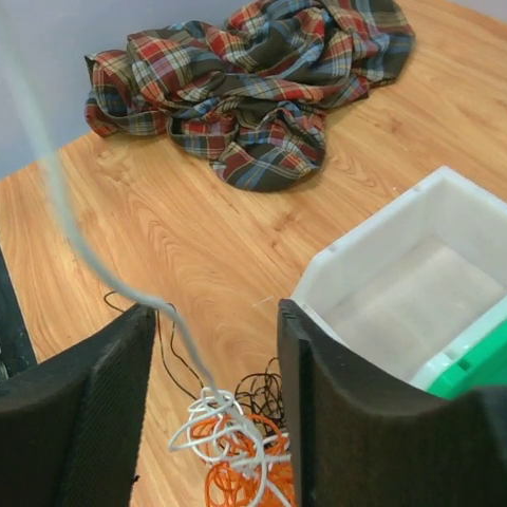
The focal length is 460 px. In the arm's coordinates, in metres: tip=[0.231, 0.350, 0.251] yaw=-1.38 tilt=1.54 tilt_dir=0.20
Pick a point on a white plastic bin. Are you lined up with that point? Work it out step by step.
White plastic bin: pixel (415, 284)
Going straight down, the gripper lands at: (287, 475)
Offset right in the image ≈ 0.125 m
Offset up in the image ≈ 0.150 m
Image right, in the arm's axes = (cos(yaw), sin(yaw)) = (cos(-1.38), sin(-1.38)) = (0.190, -0.982)
Image up, in the arm's axes = (-sin(yaw), cos(yaw)) = (0.982, 0.190)
Move = offset right * image right + offset up * image up = 0.125 * (0.190, -0.982) + 0.150 * (0.982, 0.190) = (0.171, -0.094) m
Goal = tip + move = (0.231, 0.350) + (0.171, -0.094) = (0.402, 0.256) m
Distance to move = sqrt(0.171^2 + (-0.094)^2) = 0.195 m
Lined up (within 0.02 m)? 0.195 >= 0.02, so no
